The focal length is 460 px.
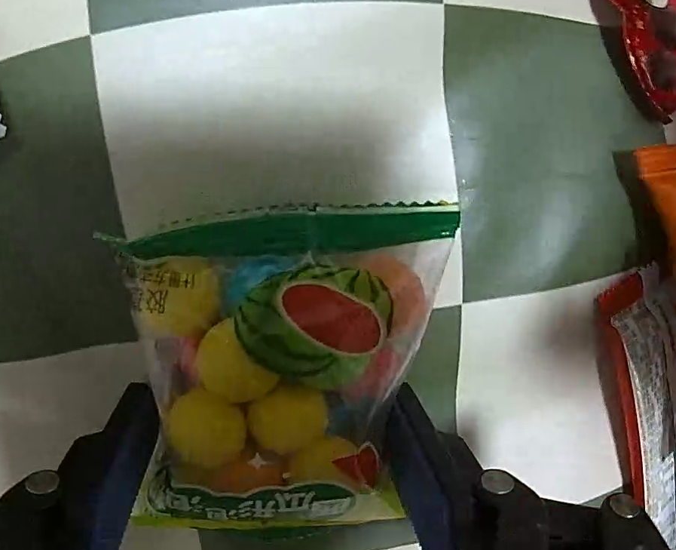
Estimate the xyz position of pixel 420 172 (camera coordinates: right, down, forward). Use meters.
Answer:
(0.020, -0.024, 0.107)

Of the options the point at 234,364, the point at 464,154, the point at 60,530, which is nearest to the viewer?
the point at 60,530

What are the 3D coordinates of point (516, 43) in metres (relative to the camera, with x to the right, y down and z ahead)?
(0.050, -0.060, 0.106)

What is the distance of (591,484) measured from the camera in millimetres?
135

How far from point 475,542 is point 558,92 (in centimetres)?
11.1

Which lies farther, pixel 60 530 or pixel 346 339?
pixel 346 339

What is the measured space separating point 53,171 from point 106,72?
2.7 centimetres

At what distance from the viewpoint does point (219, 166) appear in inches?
3.87

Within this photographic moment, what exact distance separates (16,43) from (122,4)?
29 millimetres

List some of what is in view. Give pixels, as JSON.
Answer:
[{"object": "clear candy bag", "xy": [279, 361]}]

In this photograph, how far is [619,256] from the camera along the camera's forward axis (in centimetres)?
12.4

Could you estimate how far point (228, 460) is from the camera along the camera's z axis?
8.9cm

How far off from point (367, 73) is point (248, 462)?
0.090 metres

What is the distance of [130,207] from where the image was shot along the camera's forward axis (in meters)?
0.097

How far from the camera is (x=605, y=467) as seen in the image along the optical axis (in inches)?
5.32

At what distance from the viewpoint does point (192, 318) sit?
0.086m

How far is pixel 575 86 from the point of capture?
112 millimetres

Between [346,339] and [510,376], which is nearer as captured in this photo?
[346,339]
